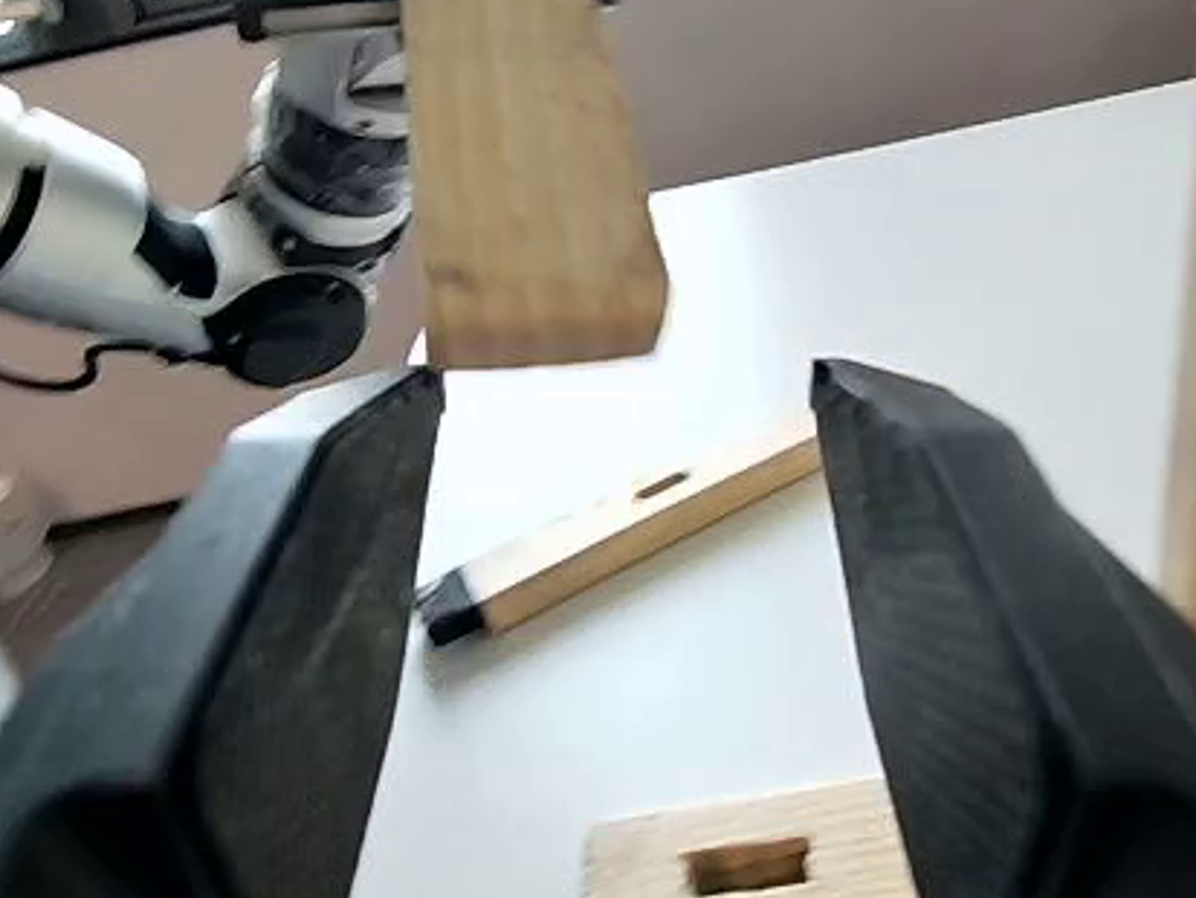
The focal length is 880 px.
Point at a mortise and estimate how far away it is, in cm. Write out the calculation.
Position in the image: (745, 867)
Edges: (686, 874), (804, 861)
Apparent size = sqrt((804 - 686)^2 + (874 - 861)^2) = 119 px
Actual size ≈ 3.4 cm
Depth = focal length * actual size / apparent size = 880 * 3.4 / 119 = 25.1 cm
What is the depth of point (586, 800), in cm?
30.8
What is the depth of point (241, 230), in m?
0.392
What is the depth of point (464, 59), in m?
0.150
